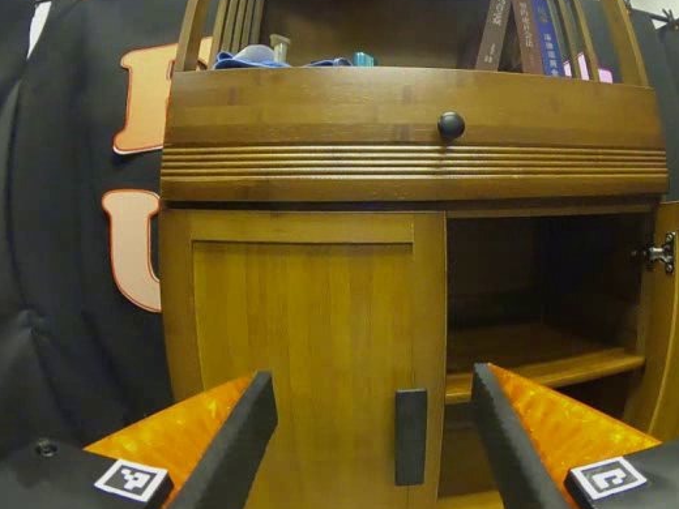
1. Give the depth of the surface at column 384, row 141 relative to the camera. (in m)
Approx. 0.362 meters
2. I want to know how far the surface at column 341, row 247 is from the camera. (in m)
Approx. 0.374 meters
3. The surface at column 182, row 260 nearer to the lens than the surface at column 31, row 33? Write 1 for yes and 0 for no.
1
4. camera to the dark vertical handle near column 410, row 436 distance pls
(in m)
Approx. 0.379 meters
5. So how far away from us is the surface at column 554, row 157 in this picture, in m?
Approx. 0.359 meters
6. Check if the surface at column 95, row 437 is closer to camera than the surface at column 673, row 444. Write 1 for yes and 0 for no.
0
